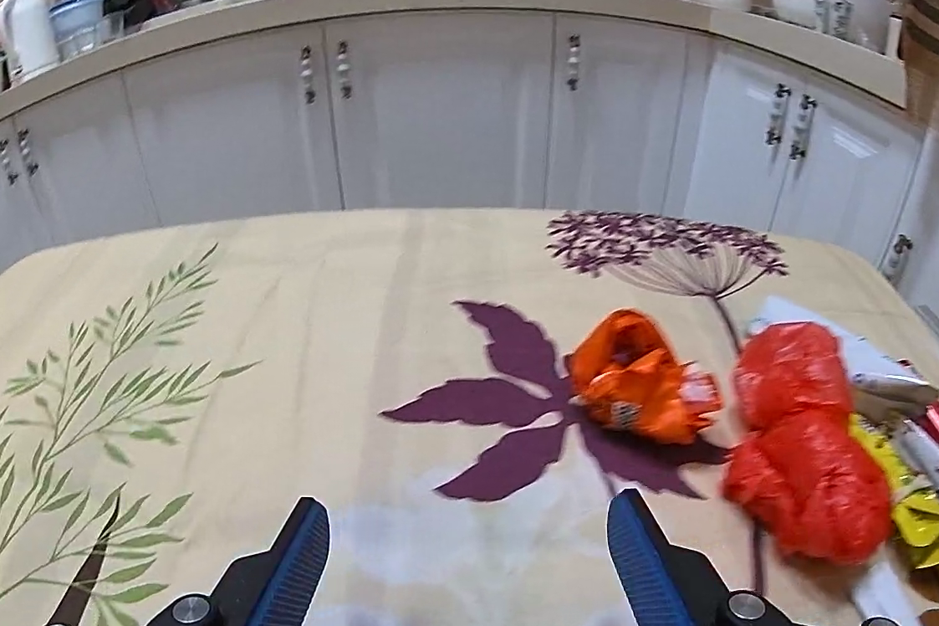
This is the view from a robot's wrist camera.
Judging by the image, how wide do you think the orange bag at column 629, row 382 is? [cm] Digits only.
3.7
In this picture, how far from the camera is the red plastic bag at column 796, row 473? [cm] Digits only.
14.2
